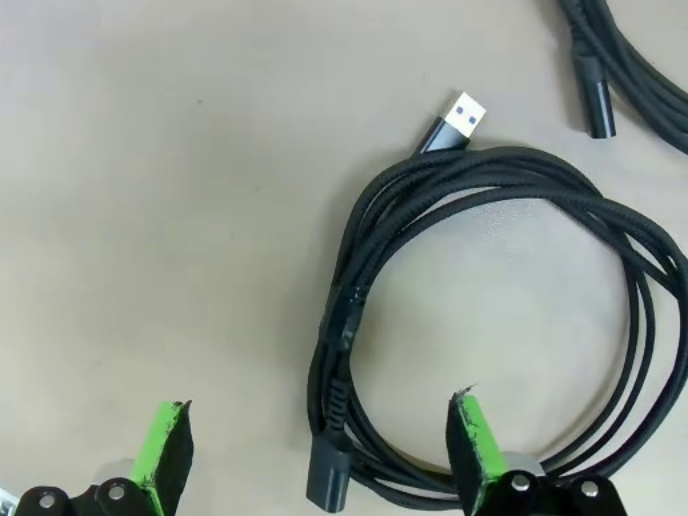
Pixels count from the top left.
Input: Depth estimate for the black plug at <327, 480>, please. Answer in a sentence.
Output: The depth of the black plug at <327, 480> is 17.2 centimetres.
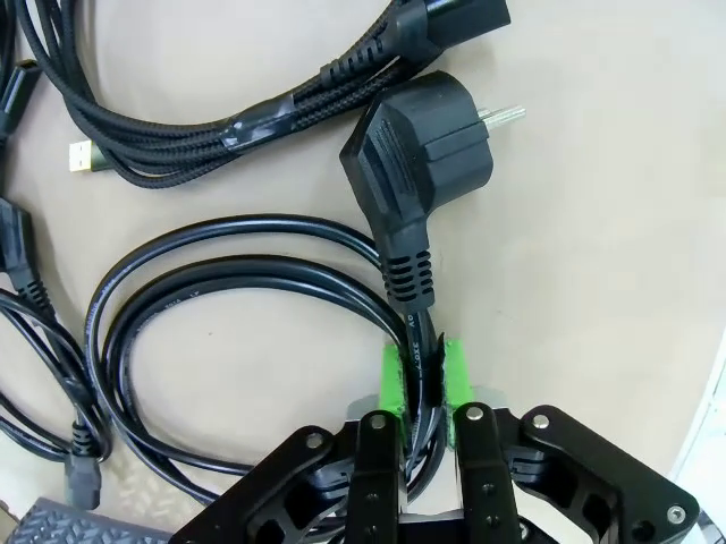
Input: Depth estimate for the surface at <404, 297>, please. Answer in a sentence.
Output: The depth of the surface at <404, 297> is 13.0 centimetres.
